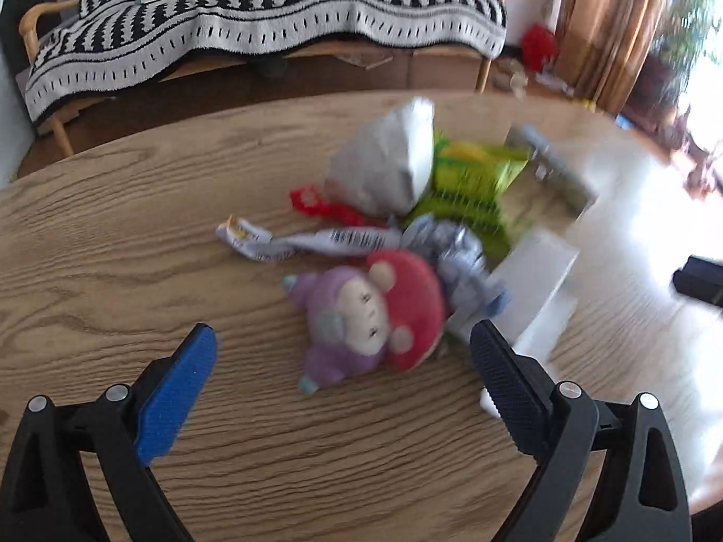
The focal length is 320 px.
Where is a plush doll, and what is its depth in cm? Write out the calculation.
Pixel: (363, 317)
Edges: (309, 331), (441, 298)
Size in the image = sqrt((441 - 309)**2 + (331 - 298)**2) = 136 px
Real size ~ 6.2 cm
Depth = focal length * real size / size in the image = 320 * 6.2 / 136 = 14.6 cm
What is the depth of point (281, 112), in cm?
30.2
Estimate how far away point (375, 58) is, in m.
1.49
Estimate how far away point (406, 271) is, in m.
0.15
